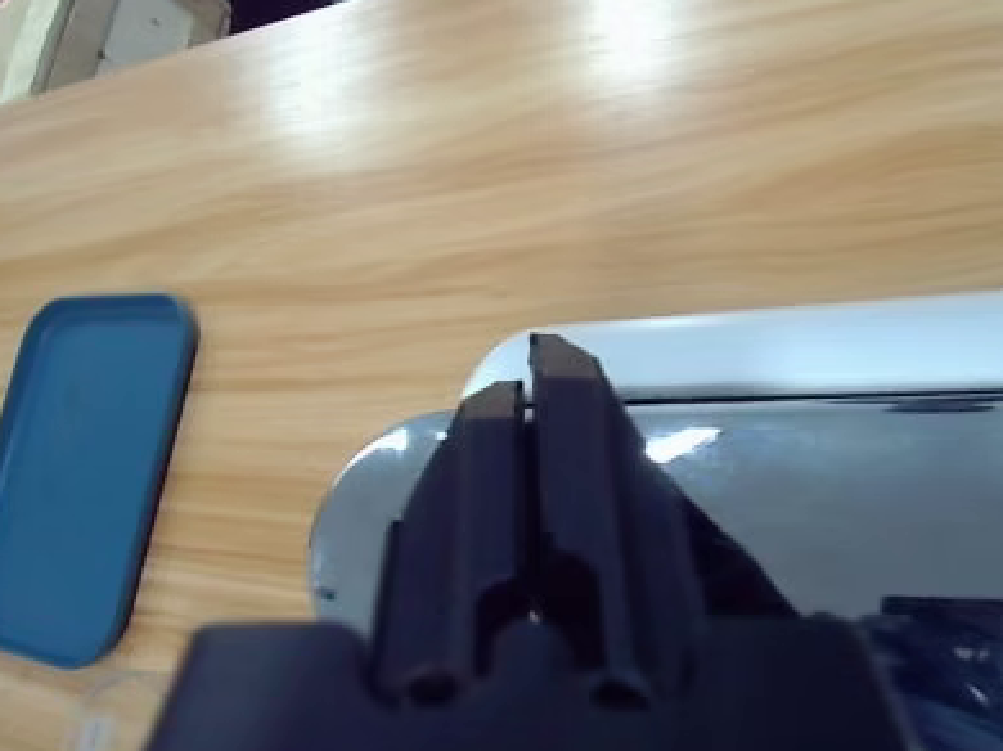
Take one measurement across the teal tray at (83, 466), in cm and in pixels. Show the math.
Physical size ≈ 22.9 cm
Edge pixels: (27, 656), (118, 297)
Apparent size = √((118 - 27)² + (656 - 297)²) = 370 px
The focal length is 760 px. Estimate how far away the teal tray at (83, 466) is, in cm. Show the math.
Distance = focal length · physical size / apparent size = 760 · 22.9 / 370 = 47.0 cm
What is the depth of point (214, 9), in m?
1.302
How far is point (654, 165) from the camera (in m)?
0.357
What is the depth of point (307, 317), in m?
0.427
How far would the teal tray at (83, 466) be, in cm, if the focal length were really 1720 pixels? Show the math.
Distance = focal length · physical size / apparent size = 1720 · 22.9 / 370 = 106.5 cm
